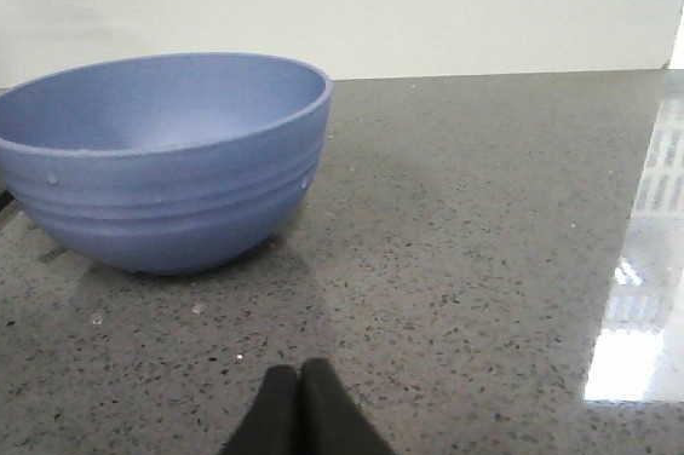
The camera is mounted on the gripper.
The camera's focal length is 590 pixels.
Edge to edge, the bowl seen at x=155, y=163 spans 4.8 inches.
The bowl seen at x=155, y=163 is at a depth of 7.7 inches.
